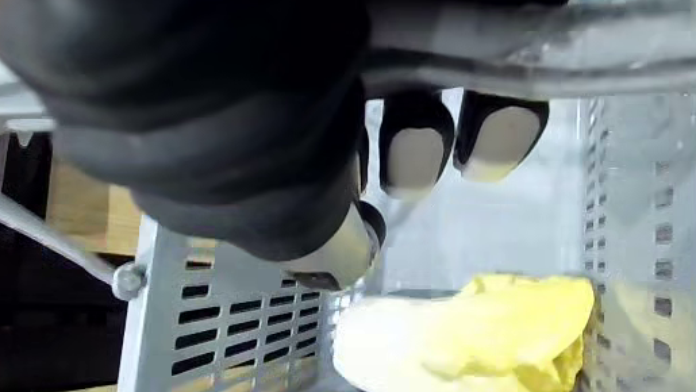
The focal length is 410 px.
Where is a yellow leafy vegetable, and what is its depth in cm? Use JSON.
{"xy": [487, 357], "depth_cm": 26.5}
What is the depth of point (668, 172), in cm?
14.2
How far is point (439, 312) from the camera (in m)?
0.293
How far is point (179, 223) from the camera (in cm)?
7.2
